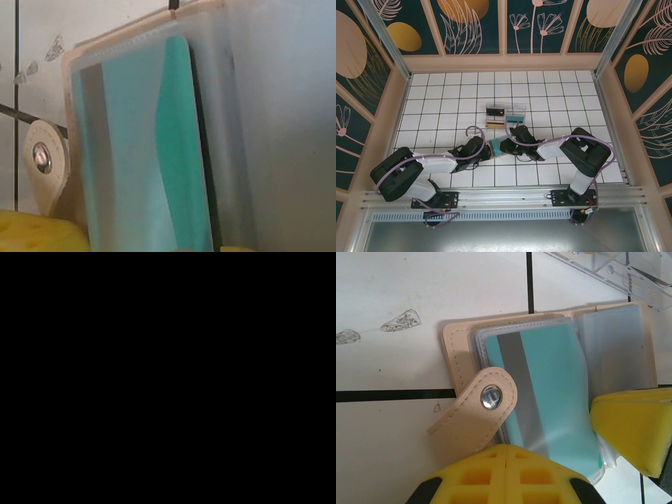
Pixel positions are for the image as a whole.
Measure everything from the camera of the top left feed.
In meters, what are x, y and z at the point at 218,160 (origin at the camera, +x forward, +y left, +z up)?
(0.099, -0.011, -0.008)

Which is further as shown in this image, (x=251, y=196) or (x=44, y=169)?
(x=44, y=169)

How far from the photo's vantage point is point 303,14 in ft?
0.277

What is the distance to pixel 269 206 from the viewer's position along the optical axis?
9.3cm

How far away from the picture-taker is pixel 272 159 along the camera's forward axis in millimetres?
92

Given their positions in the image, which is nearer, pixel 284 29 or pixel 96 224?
pixel 284 29

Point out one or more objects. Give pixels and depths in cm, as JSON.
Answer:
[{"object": "thin teal credit card", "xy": [138, 172], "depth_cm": 12.0}]

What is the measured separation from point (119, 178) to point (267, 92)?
0.180ft

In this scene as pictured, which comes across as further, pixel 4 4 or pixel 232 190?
pixel 4 4

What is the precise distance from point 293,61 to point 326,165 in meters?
0.022

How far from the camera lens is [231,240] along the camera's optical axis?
0.325ft

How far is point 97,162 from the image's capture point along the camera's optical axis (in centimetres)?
13.8

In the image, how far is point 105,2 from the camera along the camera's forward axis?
136 millimetres

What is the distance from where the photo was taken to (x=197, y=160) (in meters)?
0.100

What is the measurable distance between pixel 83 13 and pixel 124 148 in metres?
0.052

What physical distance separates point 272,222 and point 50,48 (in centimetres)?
11.0

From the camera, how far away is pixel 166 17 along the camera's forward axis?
115 millimetres

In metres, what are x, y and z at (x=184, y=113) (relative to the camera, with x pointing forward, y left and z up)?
(0.101, -0.004, 0.003)
